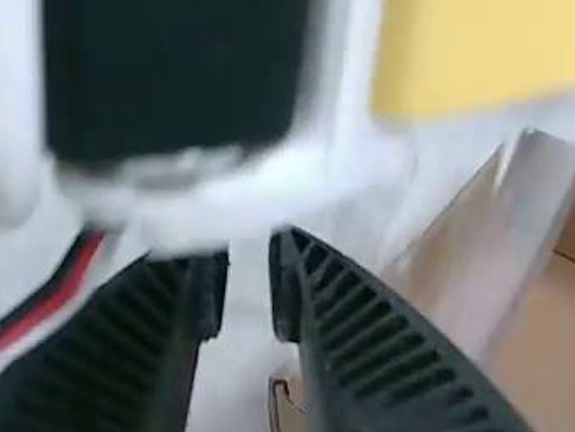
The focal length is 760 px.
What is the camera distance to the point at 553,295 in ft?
1.045

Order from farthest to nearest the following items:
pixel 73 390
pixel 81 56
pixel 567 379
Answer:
pixel 567 379
pixel 73 390
pixel 81 56

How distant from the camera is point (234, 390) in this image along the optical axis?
0.959 ft

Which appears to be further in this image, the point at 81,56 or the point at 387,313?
the point at 387,313

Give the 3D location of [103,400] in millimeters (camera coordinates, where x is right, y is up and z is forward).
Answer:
(-22, -22, 95)

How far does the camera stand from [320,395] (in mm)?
102

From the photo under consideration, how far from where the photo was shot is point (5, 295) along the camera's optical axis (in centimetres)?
33.9

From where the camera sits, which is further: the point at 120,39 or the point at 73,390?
the point at 73,390

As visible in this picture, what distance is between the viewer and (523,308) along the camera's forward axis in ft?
1.031

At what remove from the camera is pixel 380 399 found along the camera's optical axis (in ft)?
0.316

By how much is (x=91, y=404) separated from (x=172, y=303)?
0.023 meters

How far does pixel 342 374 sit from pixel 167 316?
2.7 centimetres

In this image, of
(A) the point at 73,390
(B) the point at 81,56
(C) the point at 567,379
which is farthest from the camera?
(C) the point at 567,379

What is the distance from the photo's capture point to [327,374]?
0.338 ft

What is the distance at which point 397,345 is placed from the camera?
105mm

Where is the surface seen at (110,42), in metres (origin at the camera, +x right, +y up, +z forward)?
(-0.015, 0.015, 0.065)

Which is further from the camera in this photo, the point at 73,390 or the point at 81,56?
the point at 73,390

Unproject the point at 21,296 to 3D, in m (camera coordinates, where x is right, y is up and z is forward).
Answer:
(-0.116, -0.035, 0.337)

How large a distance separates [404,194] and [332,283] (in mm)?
262

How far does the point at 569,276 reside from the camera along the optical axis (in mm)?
326

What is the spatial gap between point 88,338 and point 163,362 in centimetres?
1.1

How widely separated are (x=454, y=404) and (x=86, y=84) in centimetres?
5.9

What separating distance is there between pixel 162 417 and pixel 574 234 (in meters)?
0.268
